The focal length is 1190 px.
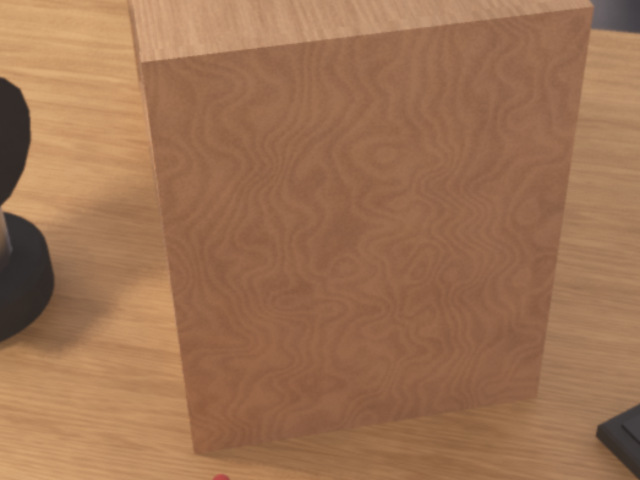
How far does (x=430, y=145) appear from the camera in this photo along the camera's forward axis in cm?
60.0

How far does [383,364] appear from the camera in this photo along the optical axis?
2.290 ft

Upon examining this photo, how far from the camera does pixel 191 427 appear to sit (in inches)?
27.58

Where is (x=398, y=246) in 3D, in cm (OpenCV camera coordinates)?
(4.2, 0.4, 64.0)

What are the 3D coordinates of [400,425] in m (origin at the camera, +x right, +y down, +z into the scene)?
(0.049, 0.114, 0.731)

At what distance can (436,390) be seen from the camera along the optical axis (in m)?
0.722

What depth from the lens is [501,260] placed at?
0.662 m

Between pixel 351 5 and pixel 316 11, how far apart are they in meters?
0.018

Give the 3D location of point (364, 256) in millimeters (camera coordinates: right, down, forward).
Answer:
(24, 9, 640)

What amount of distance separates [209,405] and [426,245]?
0.161 m

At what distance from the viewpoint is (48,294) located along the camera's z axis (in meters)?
0.811

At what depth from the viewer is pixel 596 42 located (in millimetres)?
1063

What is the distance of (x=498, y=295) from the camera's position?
2.231 ft

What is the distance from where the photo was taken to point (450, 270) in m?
0.659
